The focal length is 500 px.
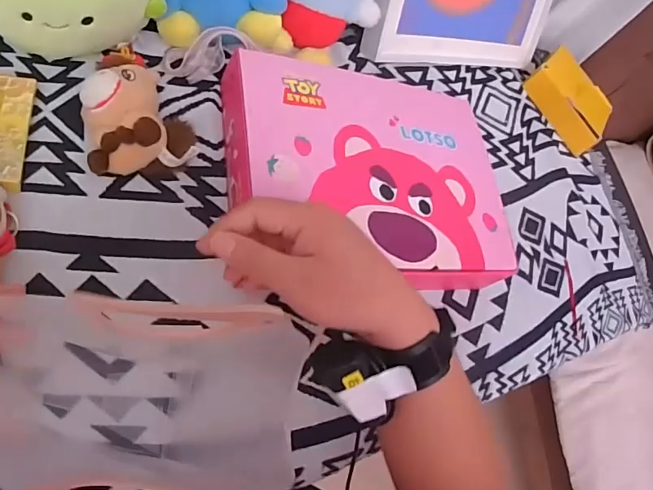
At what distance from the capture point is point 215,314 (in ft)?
1.392

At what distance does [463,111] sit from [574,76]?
0.438 m

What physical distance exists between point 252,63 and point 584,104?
2.385 feet

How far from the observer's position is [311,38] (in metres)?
0.582

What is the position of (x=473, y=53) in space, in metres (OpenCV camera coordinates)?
(0.259, -0.314, 0.781)

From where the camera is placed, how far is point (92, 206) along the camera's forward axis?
41.6 cm

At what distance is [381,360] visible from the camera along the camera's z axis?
32.4 centimetres

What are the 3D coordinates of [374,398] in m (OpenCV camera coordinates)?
(0.035, 0.105, 0.331)

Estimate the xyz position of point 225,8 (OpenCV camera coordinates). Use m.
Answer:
(-0.104, -0.257, 0.492)

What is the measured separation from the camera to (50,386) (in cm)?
33.8

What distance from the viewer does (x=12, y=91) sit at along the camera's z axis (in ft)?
1.282

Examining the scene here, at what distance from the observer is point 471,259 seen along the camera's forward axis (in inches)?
20.49

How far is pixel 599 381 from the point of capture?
43.99 inches

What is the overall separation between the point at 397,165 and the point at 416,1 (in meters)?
0.288

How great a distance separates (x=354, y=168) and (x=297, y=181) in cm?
7.0

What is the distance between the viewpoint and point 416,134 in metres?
0.551
